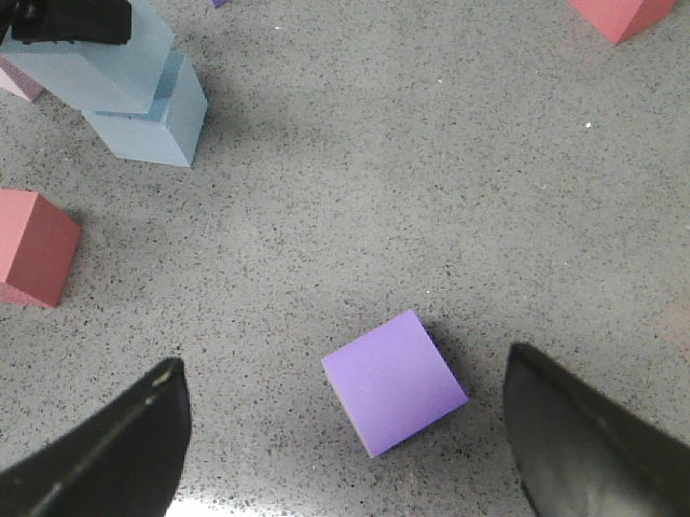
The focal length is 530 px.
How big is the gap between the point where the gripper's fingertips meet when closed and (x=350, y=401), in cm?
18.3

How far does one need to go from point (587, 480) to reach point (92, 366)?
1.148 feet

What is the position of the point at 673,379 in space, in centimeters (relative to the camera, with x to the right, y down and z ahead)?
(21.8, 8.8, 35.2)

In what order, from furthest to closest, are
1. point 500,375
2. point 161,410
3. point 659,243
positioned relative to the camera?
point 659,243, point 500,375, point 161,410

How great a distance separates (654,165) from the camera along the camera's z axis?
16.18 inches

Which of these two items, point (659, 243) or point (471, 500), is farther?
point (659, 243)

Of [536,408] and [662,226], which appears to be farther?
[662,226]

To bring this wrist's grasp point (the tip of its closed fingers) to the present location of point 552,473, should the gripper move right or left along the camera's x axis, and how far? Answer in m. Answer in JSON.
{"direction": "right", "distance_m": 0.034}

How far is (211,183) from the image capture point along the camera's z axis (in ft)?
1.350

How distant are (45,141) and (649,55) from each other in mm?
501

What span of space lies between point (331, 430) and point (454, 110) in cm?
26.5

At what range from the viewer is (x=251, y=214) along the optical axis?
401 mm

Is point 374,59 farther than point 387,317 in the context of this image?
Yes

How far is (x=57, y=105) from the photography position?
1.445 ft

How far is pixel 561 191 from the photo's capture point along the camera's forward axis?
40.4 centimetres

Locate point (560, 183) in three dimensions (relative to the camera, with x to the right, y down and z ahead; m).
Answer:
(0.166, -0.048, 0.406)

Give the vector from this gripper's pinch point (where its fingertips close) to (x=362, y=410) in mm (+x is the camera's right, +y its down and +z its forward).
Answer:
(8, 58, 173)

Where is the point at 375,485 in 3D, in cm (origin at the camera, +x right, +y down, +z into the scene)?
(2.1, 14.9, 33.2)

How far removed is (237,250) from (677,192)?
332mm

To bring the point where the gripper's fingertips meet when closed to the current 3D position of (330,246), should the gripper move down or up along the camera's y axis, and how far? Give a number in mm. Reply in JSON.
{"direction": "up", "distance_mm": 32}

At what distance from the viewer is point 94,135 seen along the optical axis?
1.408 feet

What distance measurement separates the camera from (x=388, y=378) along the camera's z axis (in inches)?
11.64

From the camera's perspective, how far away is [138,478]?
8.9 centimetres

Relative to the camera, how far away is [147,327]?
37.1 cm

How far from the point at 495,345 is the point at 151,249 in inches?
10.02

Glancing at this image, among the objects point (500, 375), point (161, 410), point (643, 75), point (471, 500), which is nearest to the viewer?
point (161, 410)

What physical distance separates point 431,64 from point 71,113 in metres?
0.300
